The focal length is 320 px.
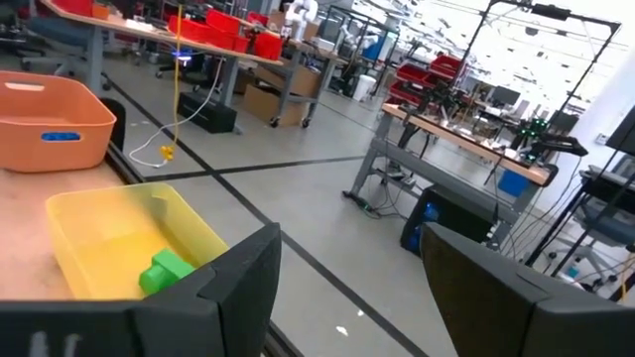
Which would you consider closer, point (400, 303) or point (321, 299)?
point (321, 299)

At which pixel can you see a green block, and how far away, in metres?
[167, 273], 0.328 metres

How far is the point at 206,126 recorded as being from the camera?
2.959 metres

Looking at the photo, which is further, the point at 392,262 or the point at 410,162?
the point at 410,162

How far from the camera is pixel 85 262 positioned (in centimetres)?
33.9

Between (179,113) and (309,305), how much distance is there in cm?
237.7

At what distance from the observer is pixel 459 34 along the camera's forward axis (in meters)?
4.237

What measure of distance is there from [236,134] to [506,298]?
318.5 cm

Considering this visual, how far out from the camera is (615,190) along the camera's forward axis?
1.783 metres

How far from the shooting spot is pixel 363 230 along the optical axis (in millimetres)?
2296

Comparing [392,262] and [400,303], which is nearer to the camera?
[400,303]

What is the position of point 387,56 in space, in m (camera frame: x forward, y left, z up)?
(4.683, -0.997, 1.826)

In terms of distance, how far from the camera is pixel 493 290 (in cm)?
6.8

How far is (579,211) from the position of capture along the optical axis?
224.6cm

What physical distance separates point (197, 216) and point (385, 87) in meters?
5.147

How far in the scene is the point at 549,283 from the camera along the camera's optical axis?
64 mm

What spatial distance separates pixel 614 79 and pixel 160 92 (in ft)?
14.391

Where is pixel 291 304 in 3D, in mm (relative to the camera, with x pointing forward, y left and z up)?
(1484, 130, -576)
